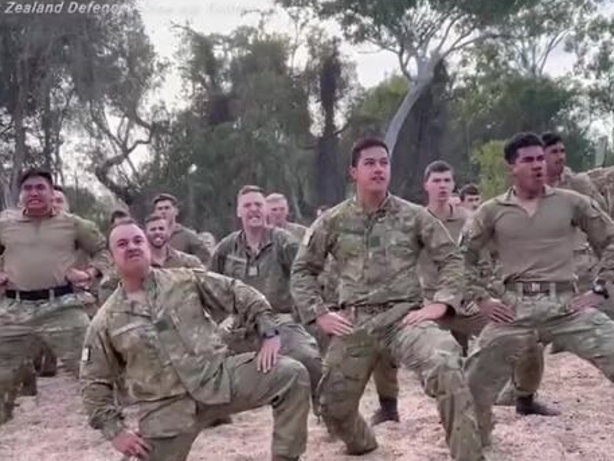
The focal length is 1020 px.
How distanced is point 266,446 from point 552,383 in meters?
3.12

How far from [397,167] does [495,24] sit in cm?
493

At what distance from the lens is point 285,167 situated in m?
28.7

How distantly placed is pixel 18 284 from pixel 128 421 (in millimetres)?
1365

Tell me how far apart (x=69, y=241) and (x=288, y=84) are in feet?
74.4

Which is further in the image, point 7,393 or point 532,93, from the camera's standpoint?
point 532,93

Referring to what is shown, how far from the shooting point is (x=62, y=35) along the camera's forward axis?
24869 millimetres

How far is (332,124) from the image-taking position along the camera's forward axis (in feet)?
99.9

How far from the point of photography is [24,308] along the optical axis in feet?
23.9

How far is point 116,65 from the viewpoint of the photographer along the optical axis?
25787mm

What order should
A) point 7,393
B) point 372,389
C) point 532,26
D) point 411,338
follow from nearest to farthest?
point 411,338 → point 7,393 → point 372,389 → point 532,26

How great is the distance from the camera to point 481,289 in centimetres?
631

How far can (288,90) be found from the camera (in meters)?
29.7

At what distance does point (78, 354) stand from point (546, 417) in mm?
3391

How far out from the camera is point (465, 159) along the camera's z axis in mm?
32305

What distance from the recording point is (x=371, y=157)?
6132 mm

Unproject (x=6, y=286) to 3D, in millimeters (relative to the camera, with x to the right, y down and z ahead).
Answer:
(-2151, 403, 7350)

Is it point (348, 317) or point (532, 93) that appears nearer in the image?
point (348, 317)

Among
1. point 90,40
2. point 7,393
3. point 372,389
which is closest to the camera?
point 7,393

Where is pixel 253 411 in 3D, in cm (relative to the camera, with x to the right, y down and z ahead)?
(-44, 148, 834)

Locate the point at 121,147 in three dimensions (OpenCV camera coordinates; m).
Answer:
(-5.00, -2.25, 27.67)

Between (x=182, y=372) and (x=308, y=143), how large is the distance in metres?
24.7

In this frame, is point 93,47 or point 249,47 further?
point 249,47
